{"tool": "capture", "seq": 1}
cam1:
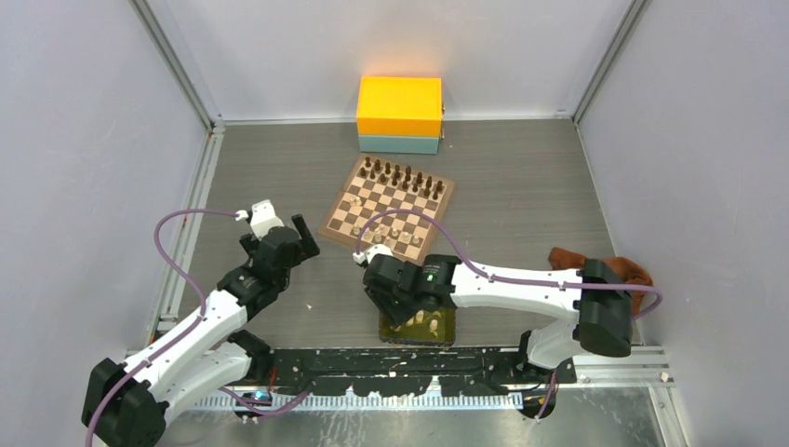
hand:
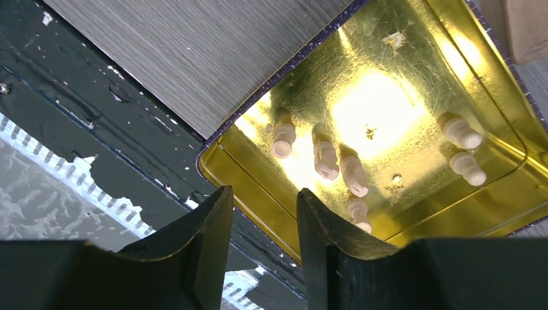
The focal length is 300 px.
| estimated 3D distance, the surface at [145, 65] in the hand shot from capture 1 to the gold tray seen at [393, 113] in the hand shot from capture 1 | 185 millimetres |
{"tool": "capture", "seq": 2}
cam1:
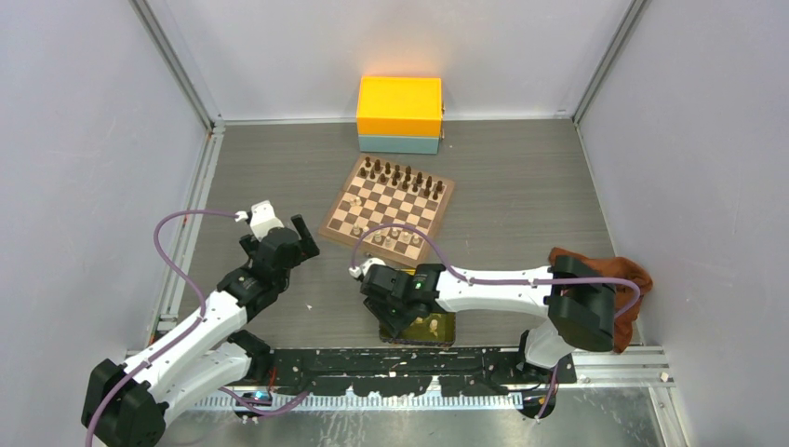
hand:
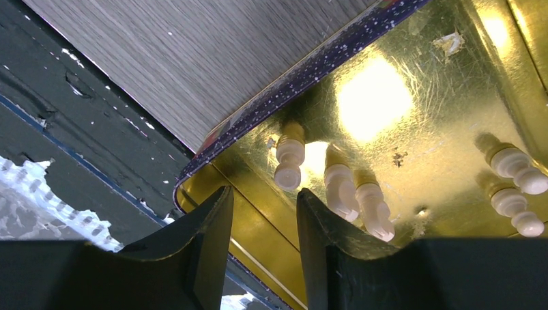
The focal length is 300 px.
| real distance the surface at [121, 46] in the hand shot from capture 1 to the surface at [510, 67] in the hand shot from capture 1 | 242 millimetres |
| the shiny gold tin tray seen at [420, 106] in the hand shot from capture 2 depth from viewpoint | 159 millimetres |
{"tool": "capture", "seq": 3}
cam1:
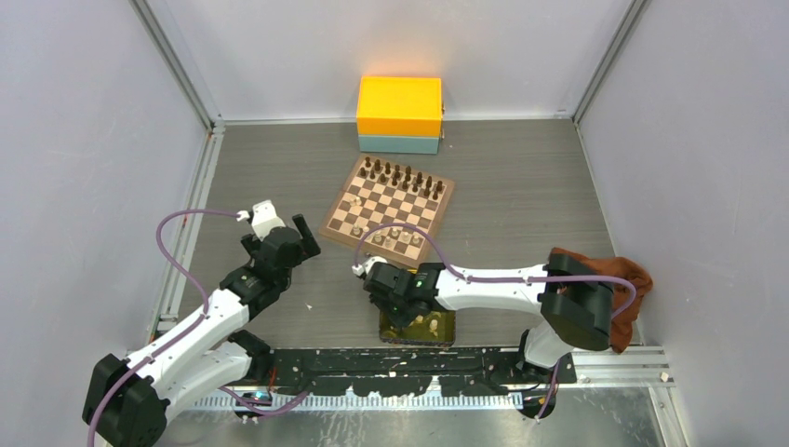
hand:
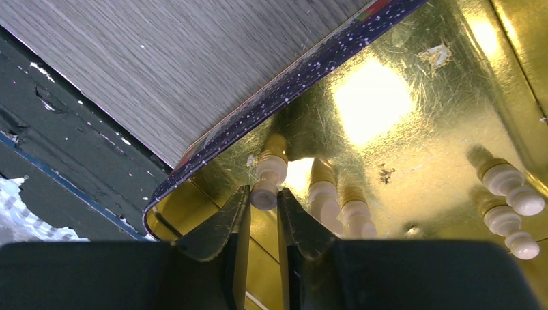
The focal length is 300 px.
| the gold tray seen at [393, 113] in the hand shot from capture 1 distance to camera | 213 millimetres |
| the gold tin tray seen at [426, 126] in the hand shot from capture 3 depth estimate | 150 millimetres |
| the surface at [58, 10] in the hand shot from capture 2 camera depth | 156 millimetres |
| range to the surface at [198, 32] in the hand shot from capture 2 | 155 millimetres |
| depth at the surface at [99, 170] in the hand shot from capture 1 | 258 millimetres |
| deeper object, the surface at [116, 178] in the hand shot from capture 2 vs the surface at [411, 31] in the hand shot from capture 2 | the surface at [116, 178] in the hand shot from capture 2 |
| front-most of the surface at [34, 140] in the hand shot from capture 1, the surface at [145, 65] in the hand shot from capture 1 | the surface at [145, 65] in the hand shot from capture 1 |
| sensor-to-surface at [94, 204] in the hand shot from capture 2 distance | 216 millimetres |
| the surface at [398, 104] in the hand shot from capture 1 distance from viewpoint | 210 millimetres |
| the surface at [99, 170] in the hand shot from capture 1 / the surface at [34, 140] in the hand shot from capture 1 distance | 60 millimetres |
